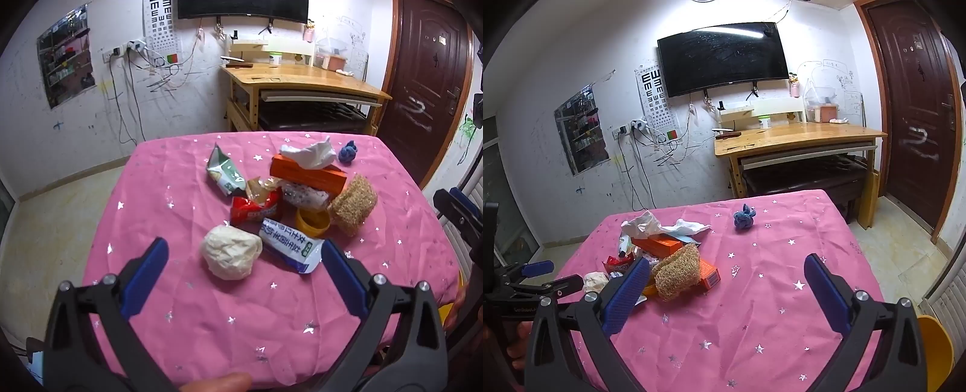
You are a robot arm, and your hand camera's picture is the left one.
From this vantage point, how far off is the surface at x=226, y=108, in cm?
It's 144.1 cm away.
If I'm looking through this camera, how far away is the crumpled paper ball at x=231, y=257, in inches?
Looks like 6.2 in.
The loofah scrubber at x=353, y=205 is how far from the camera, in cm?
I'd say 18.3 cm.
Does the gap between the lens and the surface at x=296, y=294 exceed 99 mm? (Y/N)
Y
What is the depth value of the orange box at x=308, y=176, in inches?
8.1 in.
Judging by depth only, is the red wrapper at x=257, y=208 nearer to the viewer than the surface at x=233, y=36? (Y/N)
Y
